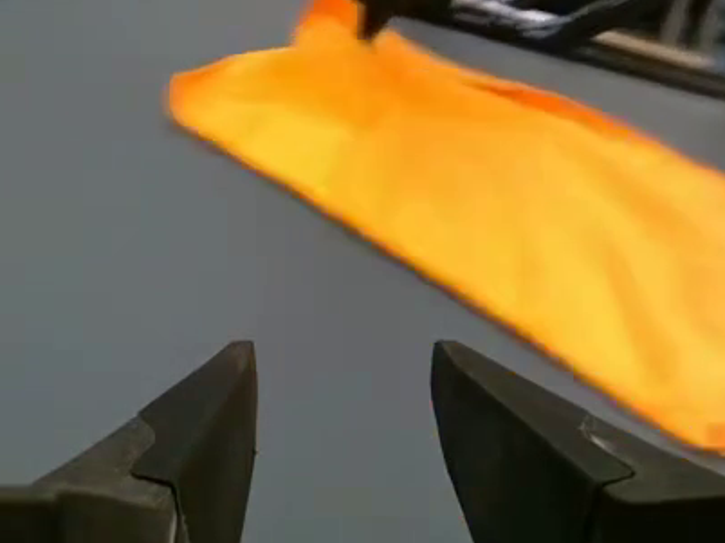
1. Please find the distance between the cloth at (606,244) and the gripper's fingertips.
About 12.1 in straight-line.
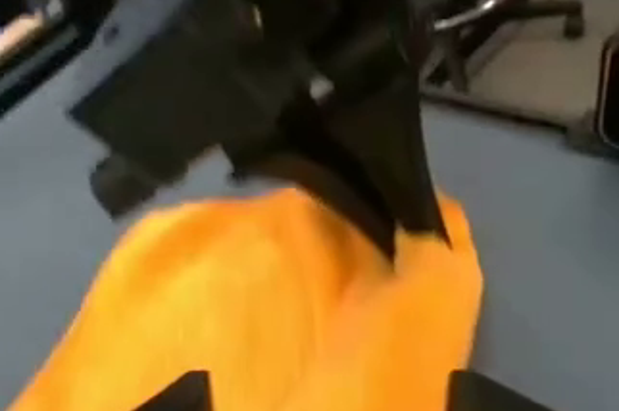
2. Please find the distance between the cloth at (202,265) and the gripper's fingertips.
About 6.0 in straight-line.
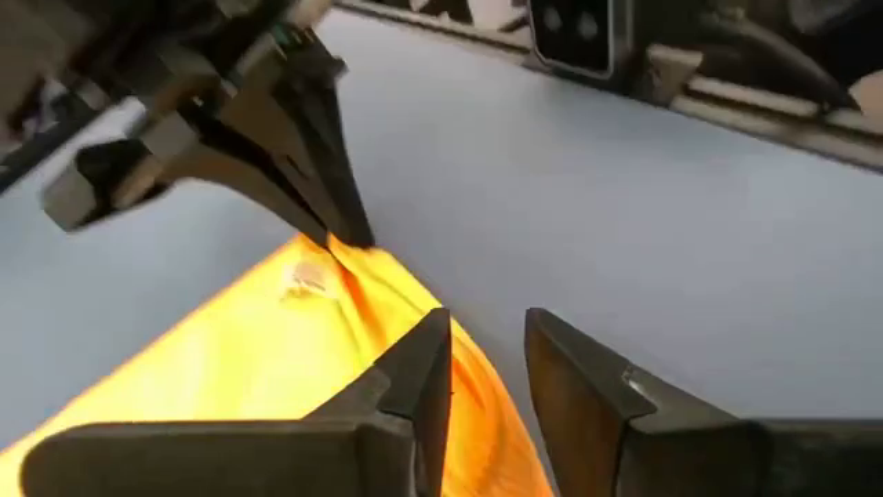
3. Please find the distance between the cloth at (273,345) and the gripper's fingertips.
About 4.3 in straight-line.
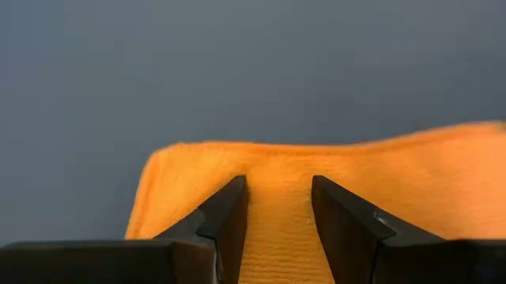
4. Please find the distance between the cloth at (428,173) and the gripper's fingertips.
About 2.7 in straight-line.
